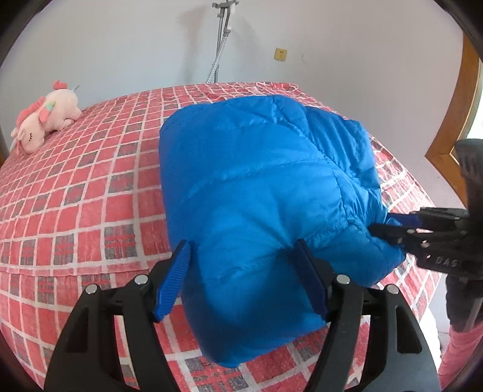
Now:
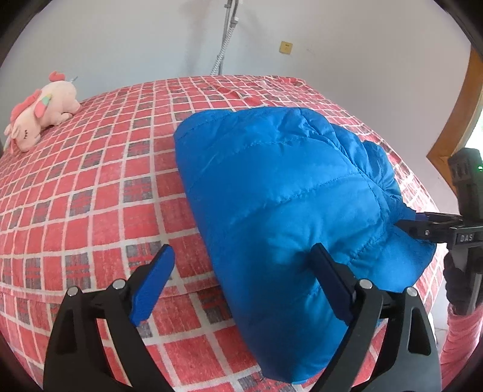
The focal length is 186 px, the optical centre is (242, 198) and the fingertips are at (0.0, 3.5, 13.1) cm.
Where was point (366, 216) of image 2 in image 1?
[322, 202]
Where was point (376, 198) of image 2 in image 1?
[338, 187]
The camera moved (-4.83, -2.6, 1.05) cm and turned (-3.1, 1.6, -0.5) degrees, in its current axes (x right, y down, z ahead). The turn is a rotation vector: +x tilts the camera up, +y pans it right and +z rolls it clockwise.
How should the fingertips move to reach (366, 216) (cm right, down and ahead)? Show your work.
Match in image 1: (322, 202)
Lens distortion: too large to triangulate
Depth by eye ≈ 13.3 cm
Right of the camera ≈ 10.6 cm
Down from the camera ≈ 1.6 cm
Offset = (right, down, depth) - fingertips = (10.6, 1.6, 13.3) - (0.0, 3.5, 13.1) = (10.6, -1.9, 0.2) cm
Is that point where the fingertips would close? no
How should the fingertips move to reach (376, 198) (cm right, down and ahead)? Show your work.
Match in image 1: (338, 187)
Lens distortion: too large to triangulate
Depth by eye ≈ 14.8 cm
Right of the camera ≈ 13.1 cm
Down from the camera ≈ 0.1 cm
Offset = (right, down, depth) - fingertips = (13.1, 0.1, 14.8) - (0.0, 3.5, 13.1) = (13.1, -3.4, 1.7) cm
Is that point where the fingertips would close? no
